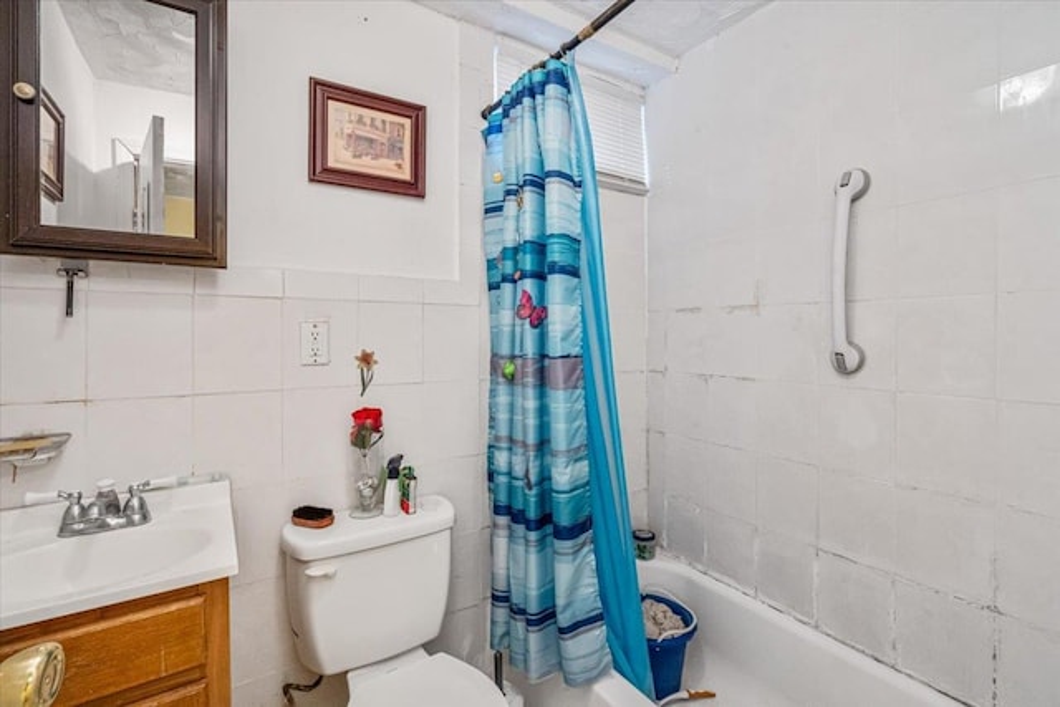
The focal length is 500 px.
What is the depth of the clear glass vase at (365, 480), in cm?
139.4
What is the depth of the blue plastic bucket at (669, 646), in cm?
155.0
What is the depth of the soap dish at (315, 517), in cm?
128.2
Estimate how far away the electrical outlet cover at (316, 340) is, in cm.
137.4
